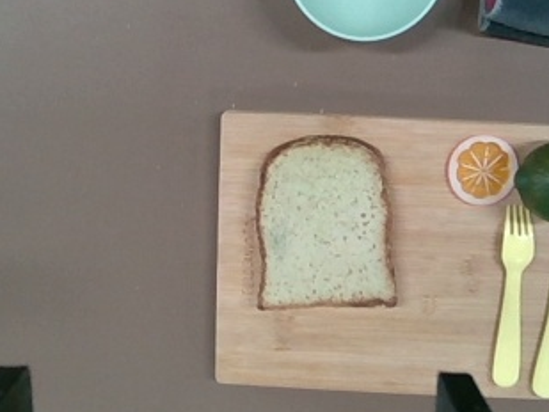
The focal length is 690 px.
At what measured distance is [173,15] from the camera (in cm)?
55.6

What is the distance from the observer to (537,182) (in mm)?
512

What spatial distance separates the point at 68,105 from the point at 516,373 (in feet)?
1.450

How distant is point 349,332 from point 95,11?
345mm

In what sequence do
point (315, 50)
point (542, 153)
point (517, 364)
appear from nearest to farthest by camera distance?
point (542, 153), point (315, 50), point (517, 364)

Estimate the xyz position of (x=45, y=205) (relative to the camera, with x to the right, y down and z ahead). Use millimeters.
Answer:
(-199, -2, 601)

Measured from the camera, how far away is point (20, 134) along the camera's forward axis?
0.587 metres

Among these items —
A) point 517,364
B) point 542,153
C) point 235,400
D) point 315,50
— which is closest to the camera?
point 542,153

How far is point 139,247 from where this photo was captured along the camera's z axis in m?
0.606

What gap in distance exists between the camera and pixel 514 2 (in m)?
0.504

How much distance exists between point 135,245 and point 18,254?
0.345ft

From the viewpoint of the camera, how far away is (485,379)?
1.979ft

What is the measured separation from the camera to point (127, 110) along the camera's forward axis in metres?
0.577

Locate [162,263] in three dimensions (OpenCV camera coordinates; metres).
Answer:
(-0.097, 0.049, 0.608)

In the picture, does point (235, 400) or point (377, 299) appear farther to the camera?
point (235, 400)

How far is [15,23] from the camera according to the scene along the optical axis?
56.4 centimetres

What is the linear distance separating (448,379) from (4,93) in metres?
0.525

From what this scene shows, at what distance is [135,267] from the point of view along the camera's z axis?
24.01 inches

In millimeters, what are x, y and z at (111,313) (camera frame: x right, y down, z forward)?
(-144, 94, 622)

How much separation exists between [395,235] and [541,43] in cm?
19.6

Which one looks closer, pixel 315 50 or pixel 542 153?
pixel 542 153

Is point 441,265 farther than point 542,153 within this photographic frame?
Yes

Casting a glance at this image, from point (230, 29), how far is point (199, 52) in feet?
0.104
